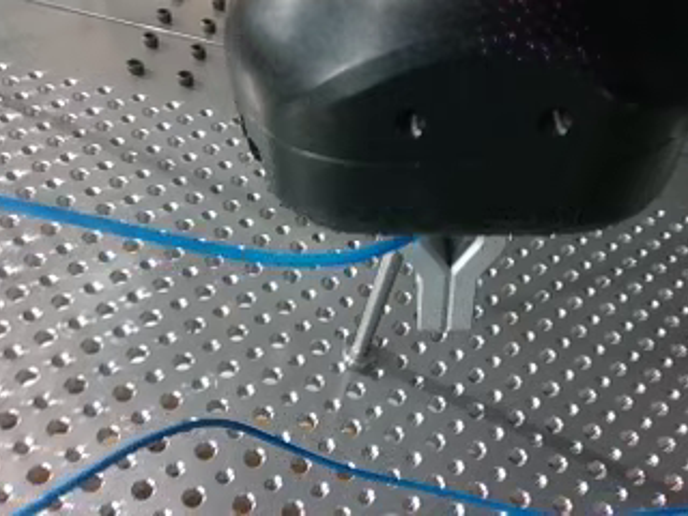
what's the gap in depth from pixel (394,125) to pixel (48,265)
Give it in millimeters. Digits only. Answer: 247
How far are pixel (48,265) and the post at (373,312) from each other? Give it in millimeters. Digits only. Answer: 159
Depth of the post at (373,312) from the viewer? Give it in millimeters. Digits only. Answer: 289
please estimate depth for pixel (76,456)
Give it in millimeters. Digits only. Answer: 274
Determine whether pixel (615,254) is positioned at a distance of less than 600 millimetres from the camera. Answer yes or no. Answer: yes
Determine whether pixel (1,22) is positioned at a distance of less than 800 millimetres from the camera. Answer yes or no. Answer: yes
